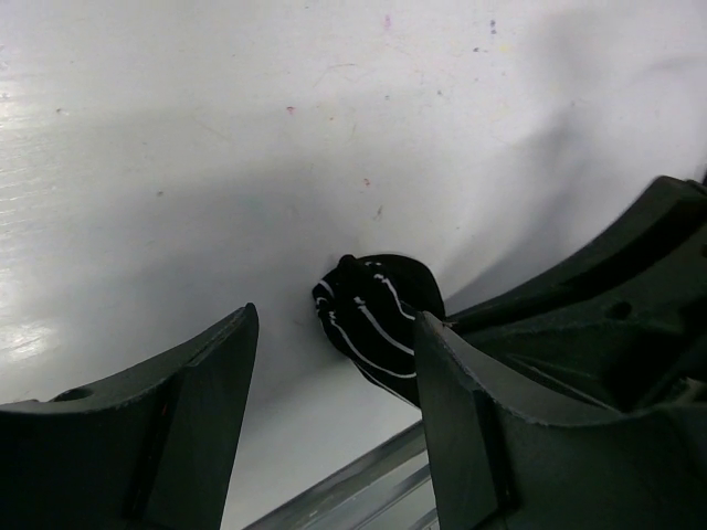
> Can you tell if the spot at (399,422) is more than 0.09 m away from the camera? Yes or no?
yes
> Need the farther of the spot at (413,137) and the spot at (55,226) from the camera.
the spot at (413,137)
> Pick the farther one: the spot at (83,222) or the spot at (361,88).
the spot at (361,88)
